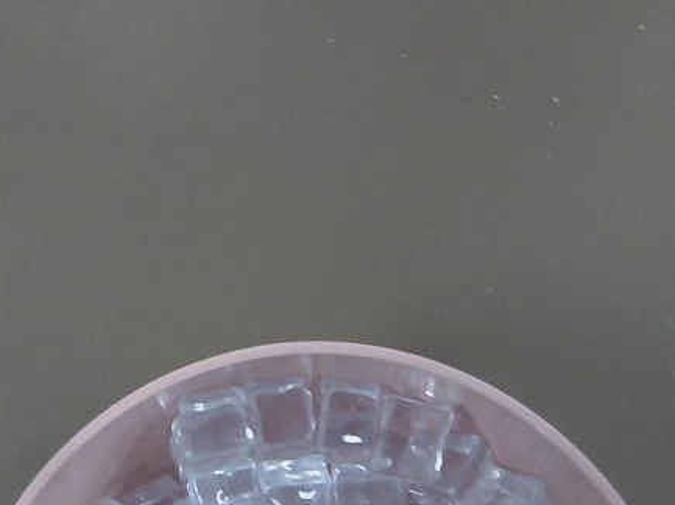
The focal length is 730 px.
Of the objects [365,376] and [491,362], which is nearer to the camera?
[365,376]

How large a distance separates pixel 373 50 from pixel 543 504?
0.654ft

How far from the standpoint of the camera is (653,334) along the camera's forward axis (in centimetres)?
30.6

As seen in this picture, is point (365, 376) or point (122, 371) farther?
point (122, 371)

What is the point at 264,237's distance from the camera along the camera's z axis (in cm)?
30.8

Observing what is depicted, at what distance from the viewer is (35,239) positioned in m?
0.304

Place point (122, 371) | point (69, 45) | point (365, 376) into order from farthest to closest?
1. point (69, 45)
2. point (122, 371)
3. point (365, 376)

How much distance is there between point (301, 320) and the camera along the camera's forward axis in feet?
0.994

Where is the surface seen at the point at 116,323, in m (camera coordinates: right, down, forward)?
(-0.093, 0.030, 0.299)

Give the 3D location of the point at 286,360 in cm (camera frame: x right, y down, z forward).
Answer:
(-1.5, 3.1, 20.7)

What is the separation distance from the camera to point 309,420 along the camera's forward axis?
228 millimetres

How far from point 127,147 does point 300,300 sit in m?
0.101

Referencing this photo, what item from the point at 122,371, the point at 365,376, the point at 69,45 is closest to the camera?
the point at 365,376

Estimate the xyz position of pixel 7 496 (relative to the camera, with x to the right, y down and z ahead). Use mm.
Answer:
(-136, 100, 285)

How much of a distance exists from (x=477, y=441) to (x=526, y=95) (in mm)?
162

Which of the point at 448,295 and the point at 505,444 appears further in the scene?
the point at 448,295

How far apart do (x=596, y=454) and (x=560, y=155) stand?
0.125 meters

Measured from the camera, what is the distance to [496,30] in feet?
1.075

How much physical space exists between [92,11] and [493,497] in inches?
10.28

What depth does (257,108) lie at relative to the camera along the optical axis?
1.043 ft

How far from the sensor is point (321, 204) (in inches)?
12.26

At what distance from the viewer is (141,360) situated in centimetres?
29.7

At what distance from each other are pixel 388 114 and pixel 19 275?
173 mm
